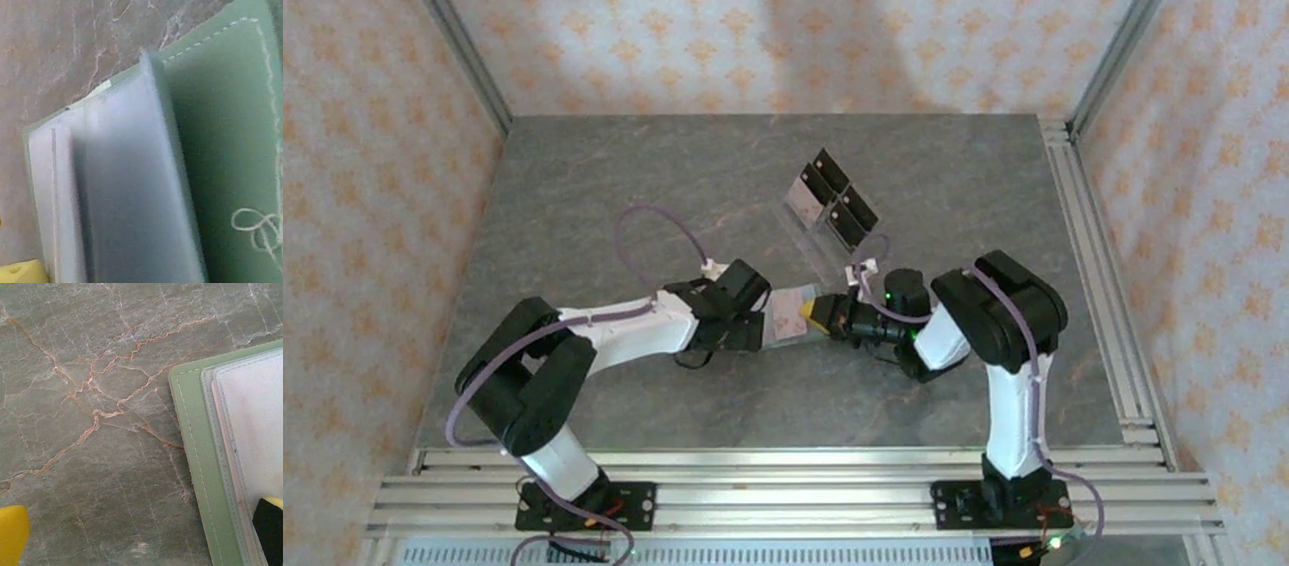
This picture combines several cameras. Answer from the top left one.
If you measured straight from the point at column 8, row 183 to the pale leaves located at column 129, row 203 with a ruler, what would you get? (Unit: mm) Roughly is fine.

roughly 224 millimetres

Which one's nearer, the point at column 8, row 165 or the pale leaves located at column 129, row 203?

The pale leaves located at column 129, row 203.

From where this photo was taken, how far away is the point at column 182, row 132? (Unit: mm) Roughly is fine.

Looks like 96 millimetres.

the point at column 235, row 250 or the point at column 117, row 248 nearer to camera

The point at column 235, row 250 is in front.

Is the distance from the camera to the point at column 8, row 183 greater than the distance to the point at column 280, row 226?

Yes.

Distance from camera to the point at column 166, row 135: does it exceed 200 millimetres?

No.

